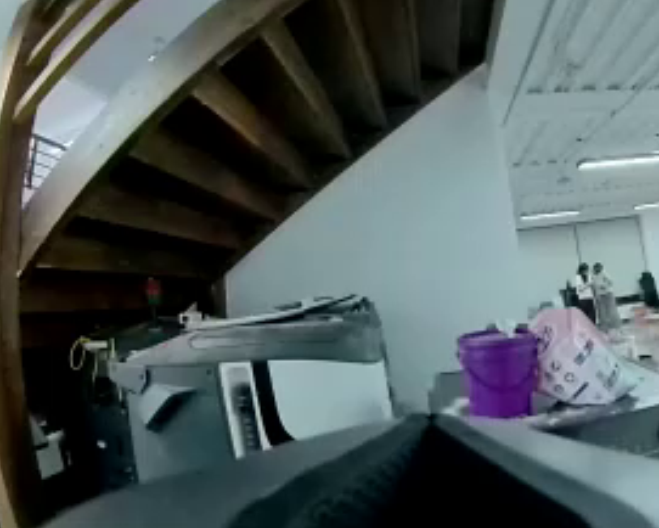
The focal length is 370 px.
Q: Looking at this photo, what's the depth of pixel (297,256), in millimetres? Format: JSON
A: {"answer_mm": 2187}
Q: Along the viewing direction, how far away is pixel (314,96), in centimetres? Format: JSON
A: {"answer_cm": 147.2}
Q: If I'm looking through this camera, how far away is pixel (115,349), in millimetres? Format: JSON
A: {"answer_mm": 1572}
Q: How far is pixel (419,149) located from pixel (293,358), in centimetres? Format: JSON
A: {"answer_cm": 163.0}
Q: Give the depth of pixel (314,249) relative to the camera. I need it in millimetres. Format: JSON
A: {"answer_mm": 2166}
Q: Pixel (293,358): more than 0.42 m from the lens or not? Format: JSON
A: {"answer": true}
